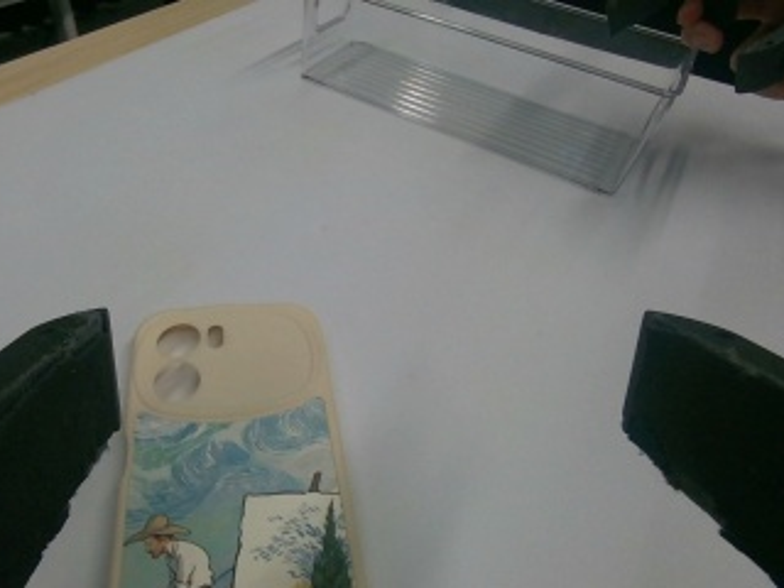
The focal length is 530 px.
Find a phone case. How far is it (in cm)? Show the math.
Position in the image: (231, 466)
Opposite edges: (128, 445), (341, 445)
Size in pixels = 341 - 128 = 213 px
Physical size ≈ 8.0 cm
Depth = focal length * physical size / size in pixels = 530 * 8.0 / 213 = 19.9 cm
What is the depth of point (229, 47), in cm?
45.3
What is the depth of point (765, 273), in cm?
31.1
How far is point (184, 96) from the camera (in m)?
0.39
